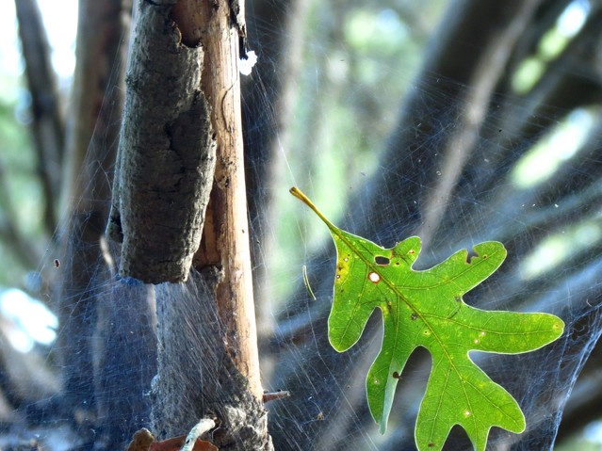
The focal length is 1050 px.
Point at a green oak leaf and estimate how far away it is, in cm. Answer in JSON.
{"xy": [431, 330], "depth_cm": 43.0}
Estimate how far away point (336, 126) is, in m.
0.583
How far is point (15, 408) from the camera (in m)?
0.498
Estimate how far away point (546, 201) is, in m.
0.571
